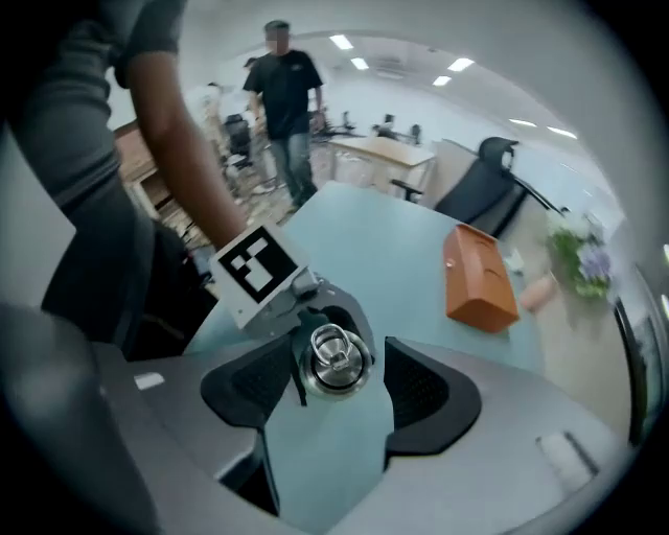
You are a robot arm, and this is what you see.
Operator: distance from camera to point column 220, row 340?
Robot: Seen from the camera, point column 220, row 340 lies at a depth of 21.1 centimetres.
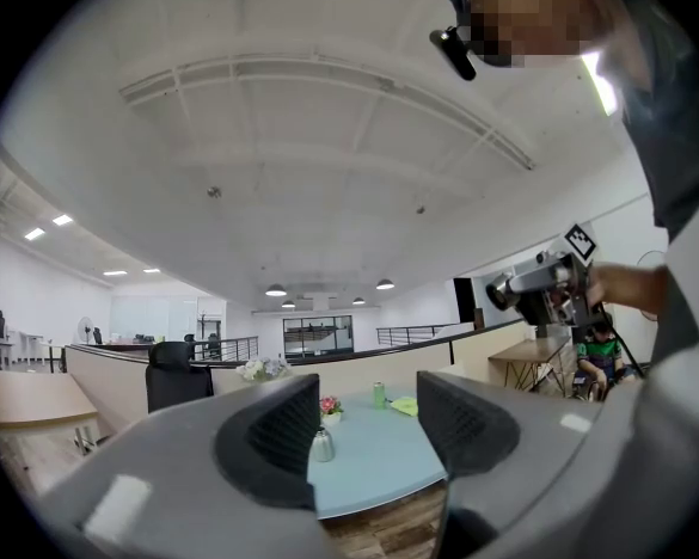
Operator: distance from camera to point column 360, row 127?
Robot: Seen from the camera, point column 360, row 127 lies at a depth of 193.6 centimetres.
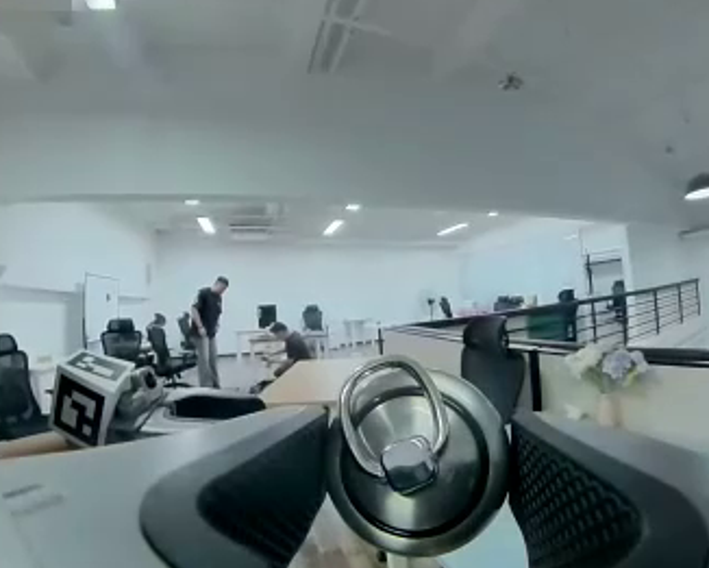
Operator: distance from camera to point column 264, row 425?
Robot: Seen from the camera, point column 264, row 425 lies at a depth of 9.7 centimetres.
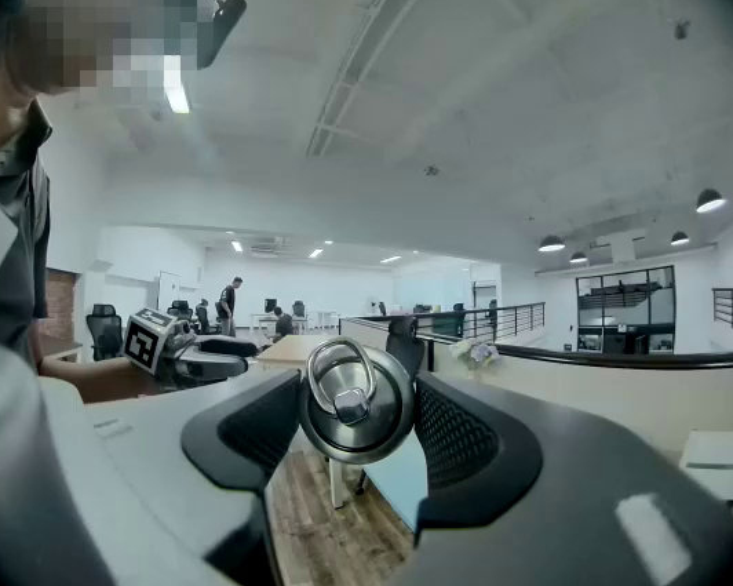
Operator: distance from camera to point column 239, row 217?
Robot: Seen from the camera, point column 239, row 217 lies at a depth of 223.7 centimetres.
